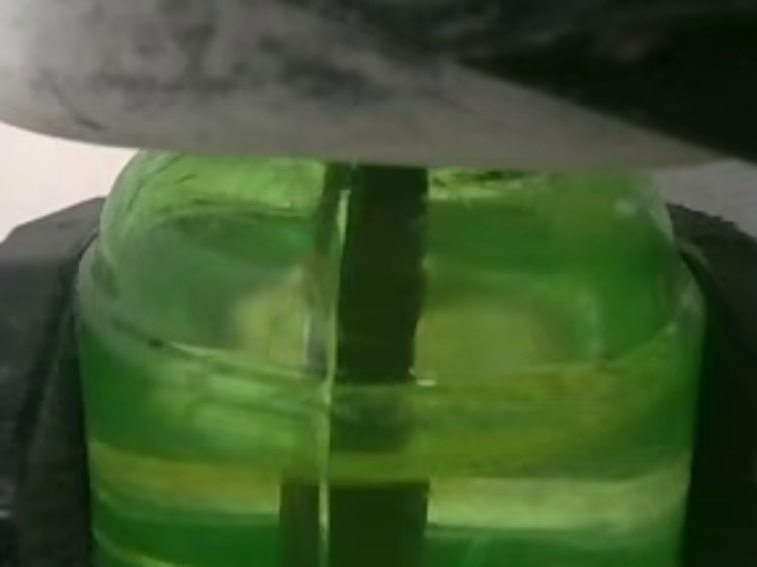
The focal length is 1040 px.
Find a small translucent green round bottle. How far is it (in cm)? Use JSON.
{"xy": [394, 396], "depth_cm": 6.0}
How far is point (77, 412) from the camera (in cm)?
6.8
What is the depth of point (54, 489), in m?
0.063
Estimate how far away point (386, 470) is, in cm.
6.1
